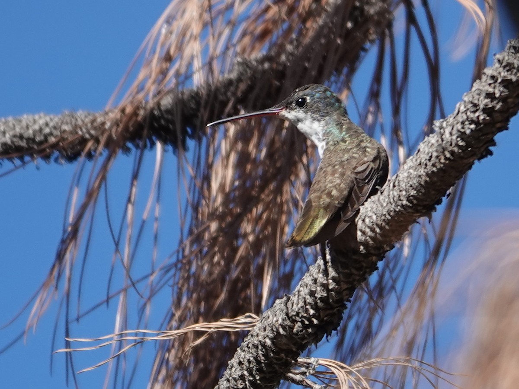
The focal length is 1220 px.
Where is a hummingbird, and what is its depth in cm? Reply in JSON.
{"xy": [336, 165], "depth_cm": 35.8}
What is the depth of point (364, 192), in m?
0.336
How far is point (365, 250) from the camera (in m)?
0.301
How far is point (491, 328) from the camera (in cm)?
27.5
